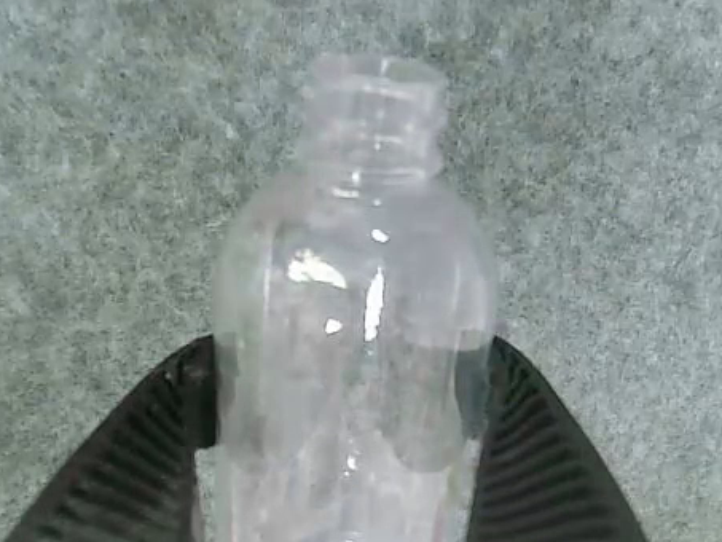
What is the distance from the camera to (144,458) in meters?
0.101

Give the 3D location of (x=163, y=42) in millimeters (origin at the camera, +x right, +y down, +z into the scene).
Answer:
(-50, -58, 182)

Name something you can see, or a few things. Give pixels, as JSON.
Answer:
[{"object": "clear bottle", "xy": [353, 292]}]

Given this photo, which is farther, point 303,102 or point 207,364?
point 303,102

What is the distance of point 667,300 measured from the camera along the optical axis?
24.6 centimetres

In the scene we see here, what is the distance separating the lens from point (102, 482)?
0.095 meters

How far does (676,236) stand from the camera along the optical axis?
0.792 ft

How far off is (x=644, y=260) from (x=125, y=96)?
0.558 ft

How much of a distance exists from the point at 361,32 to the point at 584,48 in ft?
0.232

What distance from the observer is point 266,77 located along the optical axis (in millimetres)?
191

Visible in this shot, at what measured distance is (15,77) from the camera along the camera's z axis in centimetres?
17.6

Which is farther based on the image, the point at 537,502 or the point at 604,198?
the point at 604,198

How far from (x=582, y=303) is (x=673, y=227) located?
41 mm

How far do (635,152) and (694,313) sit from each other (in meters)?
0.064

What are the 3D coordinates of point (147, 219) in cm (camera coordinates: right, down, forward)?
(-5.7, -1.4, 19.2)

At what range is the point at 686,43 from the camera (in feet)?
0.740

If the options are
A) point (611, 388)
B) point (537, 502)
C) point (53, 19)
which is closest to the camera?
point (537, 502)

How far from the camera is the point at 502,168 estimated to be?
0.711ft
